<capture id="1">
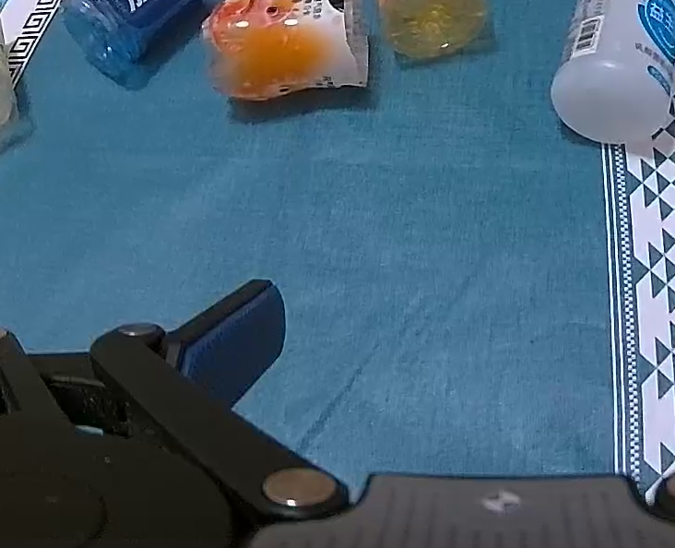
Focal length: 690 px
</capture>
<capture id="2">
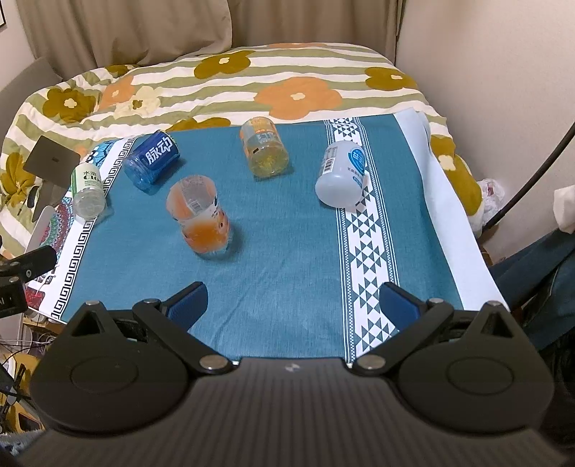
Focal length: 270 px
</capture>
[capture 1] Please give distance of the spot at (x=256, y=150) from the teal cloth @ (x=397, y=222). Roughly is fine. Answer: 4 inches
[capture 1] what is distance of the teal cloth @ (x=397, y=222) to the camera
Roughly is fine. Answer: 13 inches
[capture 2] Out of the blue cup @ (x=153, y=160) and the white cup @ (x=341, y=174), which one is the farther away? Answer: the blue cup
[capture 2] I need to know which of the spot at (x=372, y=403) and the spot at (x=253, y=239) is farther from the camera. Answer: the spot at (x=253, y=239)
